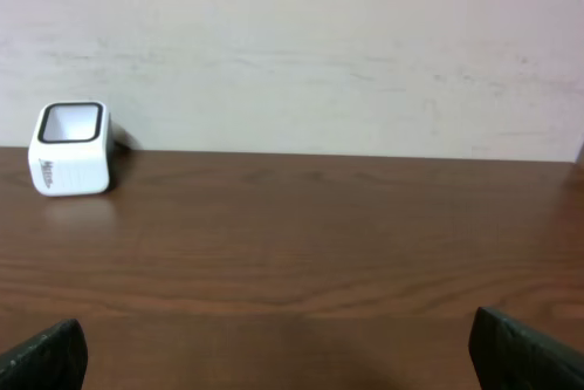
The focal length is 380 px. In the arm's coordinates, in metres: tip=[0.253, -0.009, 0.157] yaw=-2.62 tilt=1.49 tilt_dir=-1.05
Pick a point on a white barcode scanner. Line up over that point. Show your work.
White barcode scanner: pixel (70, 148)
Where the gripper would land: below the picture
Offset right in the picture ≈ -0.239 m
Offset up in the picture ≈ 0.363 m
Picture right, in the arm's axes = (cos(yaw), sin(yaw)) = (cos(-2.62), sin(-2.62)) = (-0.867, -0.498)
Picture up, in the arm's axes = (-sin(yaw), cos(yaw)) = (0.498, -0.867)
Move = offset right × picture right + offset up × picture up = -0.239 × (-0.867, -0.498) + 0.363 × (0.498, -0.867) = (0.388, -0.196) m
Goal = tip + move = (0.253, -0.009) + (0.388, -0.196) = (0.641, -0.205) m
Length of the move = √(0.388² + (-0.196)²) = 0.435 m
Lined up before the move (within 0.02 m)? 0.435 ≥ 0.02, so no
